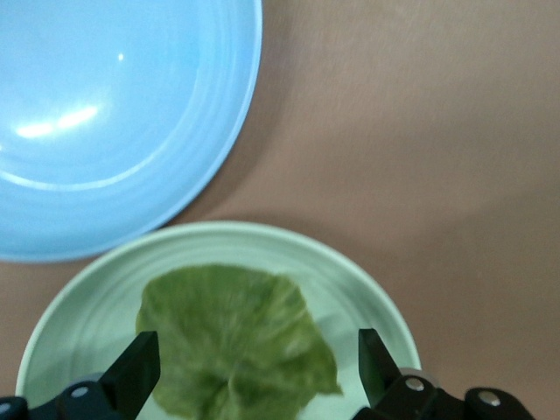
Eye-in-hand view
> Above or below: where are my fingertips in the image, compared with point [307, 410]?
above
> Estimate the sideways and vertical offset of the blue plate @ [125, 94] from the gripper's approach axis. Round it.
left: 0.06 meters and up: 0.11 meters
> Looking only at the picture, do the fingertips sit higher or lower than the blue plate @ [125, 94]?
lower
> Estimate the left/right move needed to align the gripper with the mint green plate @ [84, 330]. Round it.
left: 0.09 meters
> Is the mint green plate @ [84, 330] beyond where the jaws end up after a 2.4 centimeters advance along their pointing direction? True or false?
false
